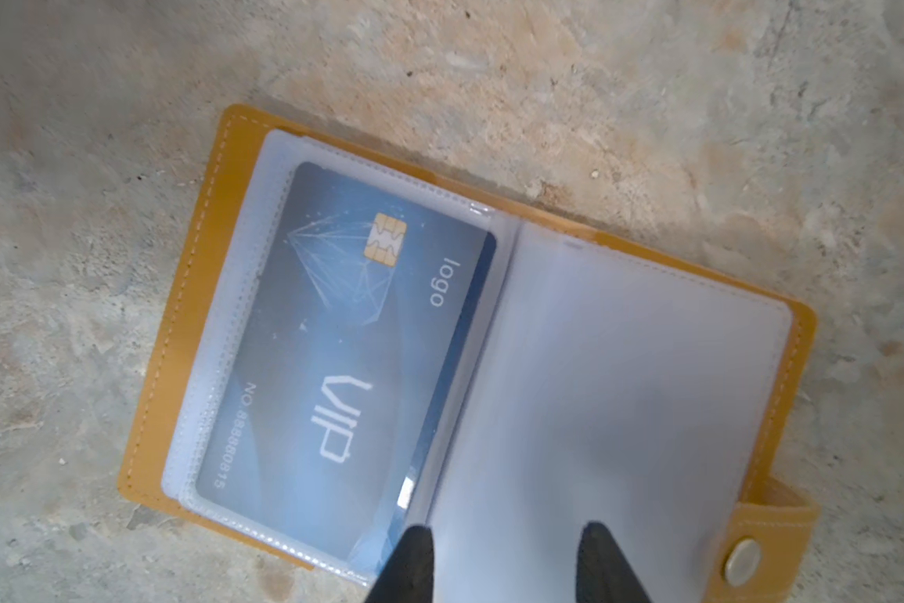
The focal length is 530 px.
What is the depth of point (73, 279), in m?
0.151
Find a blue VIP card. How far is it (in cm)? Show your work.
Position in the image: (374, 275)
Edges: (291, 538), (400, 197)
Size in the image = √((400 − 291)² + (538 − 197)²) = 358 px
Actual size ≈ 8.7 cm
Depth = focal length × actual size ÷ size in the image = 530 × 8.7 ÷ 358 = 12.9 cm
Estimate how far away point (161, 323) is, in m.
0.143
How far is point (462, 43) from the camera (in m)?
0.142
